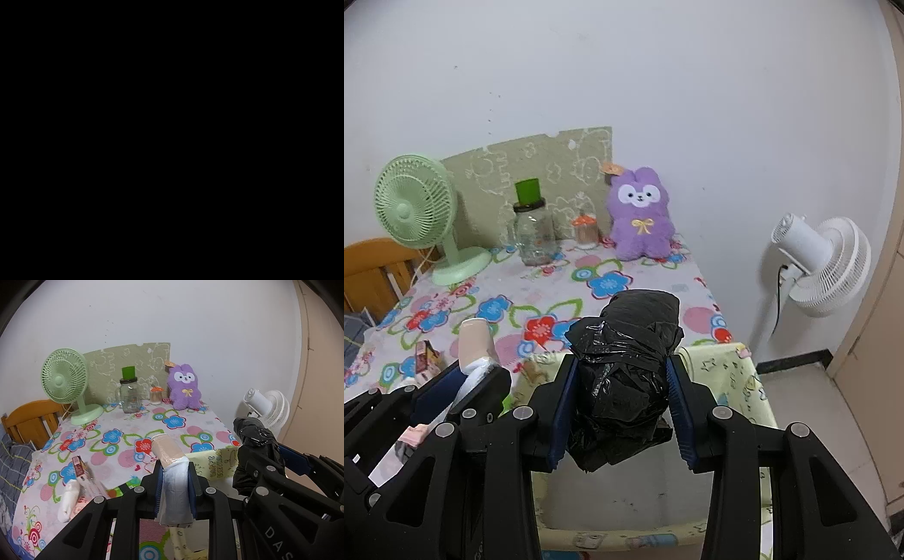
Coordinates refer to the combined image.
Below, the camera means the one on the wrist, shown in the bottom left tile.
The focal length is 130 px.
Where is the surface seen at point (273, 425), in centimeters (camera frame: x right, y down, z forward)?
(50.3, -2.2, 52.8)

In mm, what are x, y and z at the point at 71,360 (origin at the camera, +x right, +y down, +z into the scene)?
(-332, -230, 290)

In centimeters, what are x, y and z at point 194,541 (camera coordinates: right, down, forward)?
(3.4, 17.8, 15.6)

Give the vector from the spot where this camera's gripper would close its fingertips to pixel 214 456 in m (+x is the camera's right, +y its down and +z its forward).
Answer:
(0.068, 0.008, 0.077)

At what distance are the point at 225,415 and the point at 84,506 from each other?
0.829m

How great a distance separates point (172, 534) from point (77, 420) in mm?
549

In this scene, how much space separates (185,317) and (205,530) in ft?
2.424

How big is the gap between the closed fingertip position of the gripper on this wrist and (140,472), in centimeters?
18.5

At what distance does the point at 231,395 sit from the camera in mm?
719

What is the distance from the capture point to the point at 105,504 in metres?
0.060

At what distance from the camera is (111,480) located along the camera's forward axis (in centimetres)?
26.1

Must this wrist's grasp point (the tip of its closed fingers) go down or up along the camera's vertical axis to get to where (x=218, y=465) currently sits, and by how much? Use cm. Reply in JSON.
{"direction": "down", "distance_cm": 2.9}

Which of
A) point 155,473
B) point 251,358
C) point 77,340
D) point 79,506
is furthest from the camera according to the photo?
point 251,358

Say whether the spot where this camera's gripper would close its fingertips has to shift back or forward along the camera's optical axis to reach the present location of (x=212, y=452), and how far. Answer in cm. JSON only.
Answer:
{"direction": "forward", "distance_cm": 7.5}

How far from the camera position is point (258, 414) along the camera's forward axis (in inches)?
24.50

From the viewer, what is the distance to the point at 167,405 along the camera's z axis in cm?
58.4

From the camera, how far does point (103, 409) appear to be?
56.3 cm

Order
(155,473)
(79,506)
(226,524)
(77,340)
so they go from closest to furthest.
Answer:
(226,524), (155,473), (79,506), (77,340)

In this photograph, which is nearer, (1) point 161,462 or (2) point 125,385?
(1) point 161,462

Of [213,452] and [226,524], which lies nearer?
[226,524]

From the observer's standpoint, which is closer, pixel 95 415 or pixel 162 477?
pixel 162 477

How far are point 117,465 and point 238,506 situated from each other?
0.299 metres

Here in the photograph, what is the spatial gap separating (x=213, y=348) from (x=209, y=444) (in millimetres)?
495

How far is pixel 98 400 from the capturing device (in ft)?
1.959

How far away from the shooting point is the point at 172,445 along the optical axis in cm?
11.9

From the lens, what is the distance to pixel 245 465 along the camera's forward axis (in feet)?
0.335

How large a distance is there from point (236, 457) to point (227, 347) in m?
0.608
